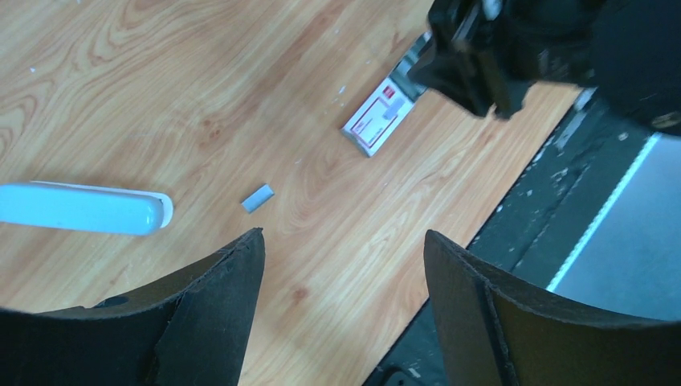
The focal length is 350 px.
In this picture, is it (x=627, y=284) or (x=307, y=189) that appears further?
(x=627, y=284)

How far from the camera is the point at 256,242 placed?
0.131 meters

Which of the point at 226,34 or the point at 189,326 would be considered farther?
the point at 226,34

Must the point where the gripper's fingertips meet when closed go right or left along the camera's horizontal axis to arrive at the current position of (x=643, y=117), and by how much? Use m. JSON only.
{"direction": "right", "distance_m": 0.093}

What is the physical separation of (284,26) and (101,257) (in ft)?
0.825

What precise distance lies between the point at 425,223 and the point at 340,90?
16.0cm

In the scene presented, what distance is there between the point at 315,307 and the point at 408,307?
100 mm

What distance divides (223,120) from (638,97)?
0.280 m

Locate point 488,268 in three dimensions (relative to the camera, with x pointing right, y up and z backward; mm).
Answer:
(42, -21, -101)

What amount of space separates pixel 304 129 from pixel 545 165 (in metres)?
0.283

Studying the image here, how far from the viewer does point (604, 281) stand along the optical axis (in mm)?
436

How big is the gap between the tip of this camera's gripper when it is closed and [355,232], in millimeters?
195

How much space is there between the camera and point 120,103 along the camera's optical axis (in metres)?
0.278

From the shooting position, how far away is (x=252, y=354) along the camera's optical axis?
0.324 metres

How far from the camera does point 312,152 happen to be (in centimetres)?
32.5

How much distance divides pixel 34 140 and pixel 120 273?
0.121 metres

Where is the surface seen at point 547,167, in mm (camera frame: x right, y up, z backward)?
(233, 33, -402)

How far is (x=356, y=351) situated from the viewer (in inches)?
13.90

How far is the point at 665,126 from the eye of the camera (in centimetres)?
10.3

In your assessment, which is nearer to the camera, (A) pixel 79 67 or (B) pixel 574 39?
(B) pixel 574 39

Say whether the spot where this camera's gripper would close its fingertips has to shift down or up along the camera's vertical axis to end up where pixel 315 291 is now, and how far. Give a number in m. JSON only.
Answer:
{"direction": "down", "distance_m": 0.075}

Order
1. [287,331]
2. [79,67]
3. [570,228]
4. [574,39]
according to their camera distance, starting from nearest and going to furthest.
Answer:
1. [574,39]
2. [79,67]
3. [287,331]
4. [570,228]

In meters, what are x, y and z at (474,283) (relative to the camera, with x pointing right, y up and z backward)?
(0.034, -0.023, -0.092)

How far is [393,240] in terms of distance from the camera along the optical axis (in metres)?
0.355

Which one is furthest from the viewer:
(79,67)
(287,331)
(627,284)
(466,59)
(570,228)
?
(627,284)

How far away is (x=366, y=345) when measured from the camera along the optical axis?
356mm

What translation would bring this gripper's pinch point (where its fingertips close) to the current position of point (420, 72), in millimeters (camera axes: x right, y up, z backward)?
(58, 112, -117)
